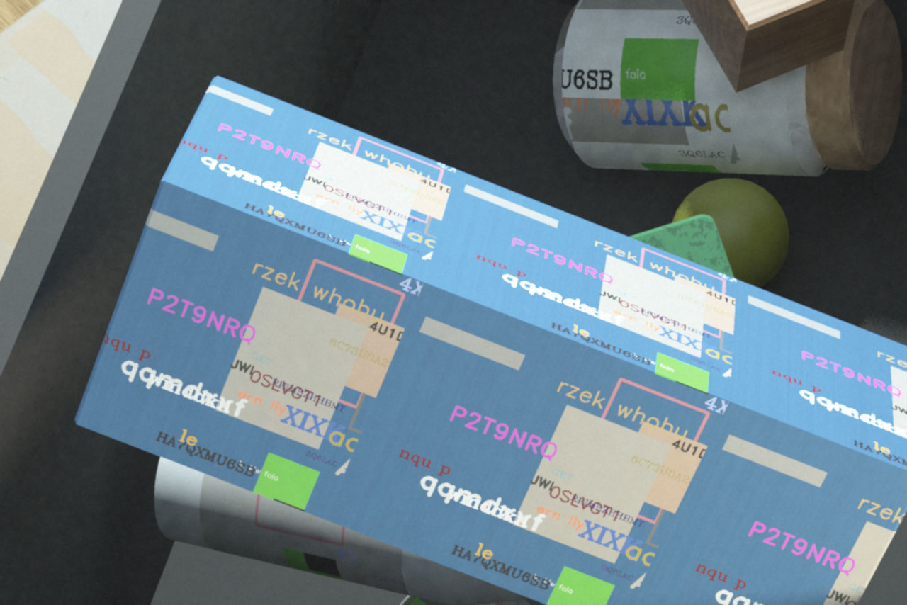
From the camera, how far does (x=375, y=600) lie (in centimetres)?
94.1

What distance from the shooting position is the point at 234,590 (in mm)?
944

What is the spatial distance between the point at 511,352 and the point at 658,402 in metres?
0.04

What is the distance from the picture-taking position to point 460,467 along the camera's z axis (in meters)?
0.70

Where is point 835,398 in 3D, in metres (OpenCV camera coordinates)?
(0.093, 0.023, 0.709)

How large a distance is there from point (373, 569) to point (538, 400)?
160mm

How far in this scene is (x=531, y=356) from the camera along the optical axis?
27.08 inches

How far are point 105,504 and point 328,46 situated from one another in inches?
8.09

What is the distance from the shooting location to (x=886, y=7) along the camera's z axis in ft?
3.15

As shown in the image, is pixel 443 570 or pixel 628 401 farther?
pixel 443 570

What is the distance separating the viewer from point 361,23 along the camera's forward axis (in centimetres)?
103.2

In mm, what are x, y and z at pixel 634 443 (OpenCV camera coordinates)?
(43, 34, 695)

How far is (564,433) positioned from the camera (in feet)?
2.28

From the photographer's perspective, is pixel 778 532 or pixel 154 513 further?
pixel 154 513

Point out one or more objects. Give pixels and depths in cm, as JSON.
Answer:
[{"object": "jar", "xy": [691, 111], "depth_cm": 95.4}]

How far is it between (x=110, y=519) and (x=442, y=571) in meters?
0.11

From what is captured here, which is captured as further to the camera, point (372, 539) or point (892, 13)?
point (892, 13)

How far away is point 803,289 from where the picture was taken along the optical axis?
99.0 cm
